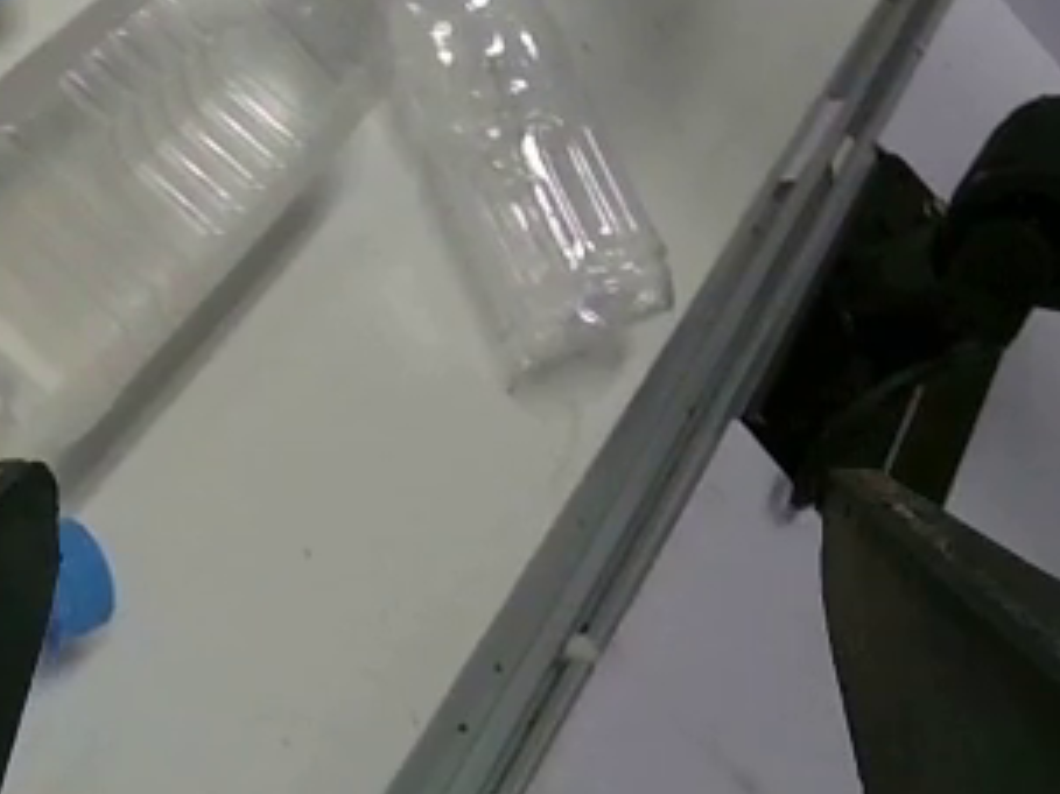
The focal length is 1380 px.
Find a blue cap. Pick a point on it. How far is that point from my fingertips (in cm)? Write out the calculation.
Where the fingertips would meet: at (431, 497), depth: about 14.9 cm
Blue cap: at (82, 610), depth: about 36.3 cm
Ahead = object depth - fingertip depth = 36.3 - 14.9 = 21.4 cm
Right of the fingertips: about -10.0 cm
Down from the fingertips: about 5.4 cm
Straight-line distance = sqrt(ahead^2 + right^2 + down^2) = sqrt(21.4^2 + (-10.0)^2 + 5.4^2) = 24.2 cm
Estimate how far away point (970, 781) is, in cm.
10.2
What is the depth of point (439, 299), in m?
0.510
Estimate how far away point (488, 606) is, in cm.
47.8
